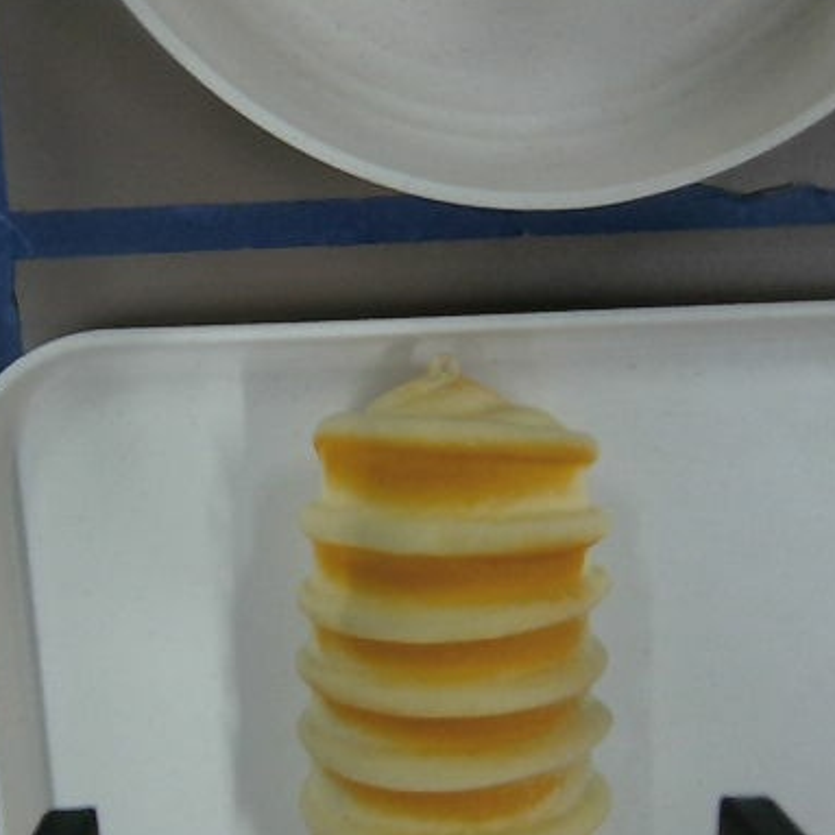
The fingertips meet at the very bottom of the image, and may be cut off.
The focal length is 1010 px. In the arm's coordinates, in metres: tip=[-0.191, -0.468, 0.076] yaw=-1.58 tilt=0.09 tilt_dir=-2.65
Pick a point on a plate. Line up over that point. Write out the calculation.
Plate: at (513, 73)
Spot straight below the gripper: (379, 719)
Error right in the picture ≈ 0.031 m
Error up in the picture ≈ 0.128 m
Picture right, in the arm's axes = (cos(yaw), sin(yaw)) = (cos(-1.58), sin(-1.58)) = (-0.009, -1.000)
Picture up, in the arm's axes = (-sin(yaw), cos(yaw)) = (1.000, -0.009)
Move = error right · picture right + error up · picture up = 0.031 · (-0.009, -1.000) + 0.128 · (1.000, -0.009) = (0.128, -0.032) m
Goal = tip + move = (-0.191, -0.468) + (0.128, -0.032) = (-0.063, -0.500) m
Distance to move = √(0.128² + (-0.032)²) = 0.132 m
Already lined up (within 0.02 m)? 0.132 ≥ 0.02, so no
